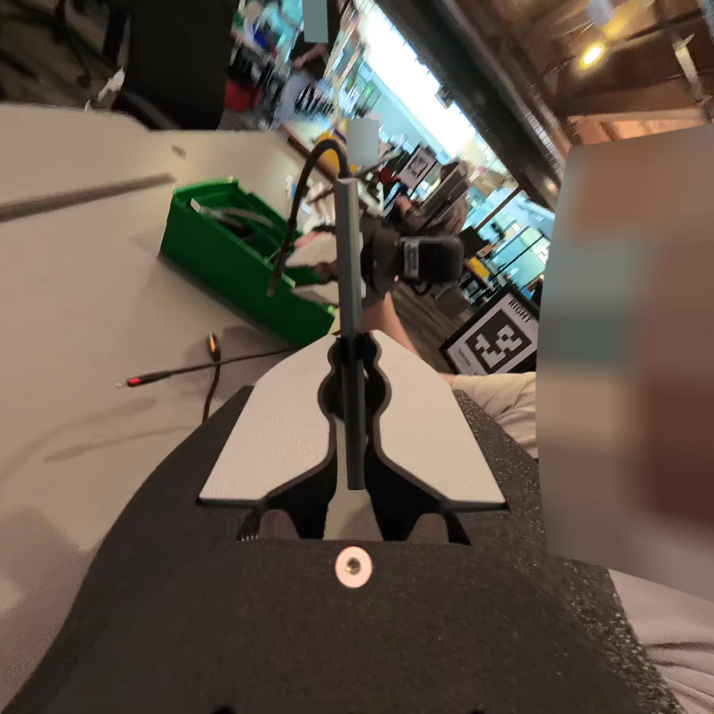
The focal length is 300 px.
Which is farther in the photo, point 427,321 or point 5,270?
point 427,321

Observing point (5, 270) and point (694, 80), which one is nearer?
point (5, 270)

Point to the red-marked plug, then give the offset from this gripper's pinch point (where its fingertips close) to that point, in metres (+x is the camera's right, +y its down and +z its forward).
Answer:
(135, 382), offset (-0.224, 0.034, 0.161)

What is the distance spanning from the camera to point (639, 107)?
3424 millimetres

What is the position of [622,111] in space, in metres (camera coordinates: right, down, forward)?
(3.216, -2.973, 3.625)

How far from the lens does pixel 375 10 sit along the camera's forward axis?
15.110 ft

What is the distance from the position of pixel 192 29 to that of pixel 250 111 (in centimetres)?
424.5

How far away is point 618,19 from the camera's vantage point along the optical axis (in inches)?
123.38

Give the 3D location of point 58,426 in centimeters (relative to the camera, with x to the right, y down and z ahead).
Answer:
(-25.0, 5.8, 25.1)

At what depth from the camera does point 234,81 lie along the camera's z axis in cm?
369.5

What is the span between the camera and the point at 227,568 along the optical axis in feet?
0.160

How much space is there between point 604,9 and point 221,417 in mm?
4743

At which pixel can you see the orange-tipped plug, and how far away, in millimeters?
(211, 343), 400 millimeters

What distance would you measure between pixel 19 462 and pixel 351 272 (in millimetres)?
292

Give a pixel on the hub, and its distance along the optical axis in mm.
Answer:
(349,309), 126 mm

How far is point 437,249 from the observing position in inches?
12.09

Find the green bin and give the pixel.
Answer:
[231,263]

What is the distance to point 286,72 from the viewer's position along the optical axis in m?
4.733

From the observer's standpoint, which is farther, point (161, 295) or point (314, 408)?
point (161, 295)

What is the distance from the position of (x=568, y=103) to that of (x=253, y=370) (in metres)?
6.568

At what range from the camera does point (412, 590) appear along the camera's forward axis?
4.7cm
